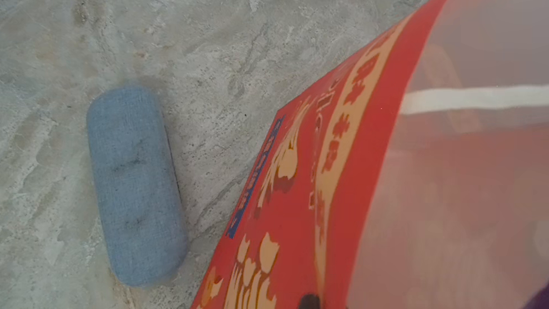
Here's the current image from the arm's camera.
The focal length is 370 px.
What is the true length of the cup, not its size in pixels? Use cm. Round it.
not visible
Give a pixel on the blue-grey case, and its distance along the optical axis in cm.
x=135, y=185, 31 cm
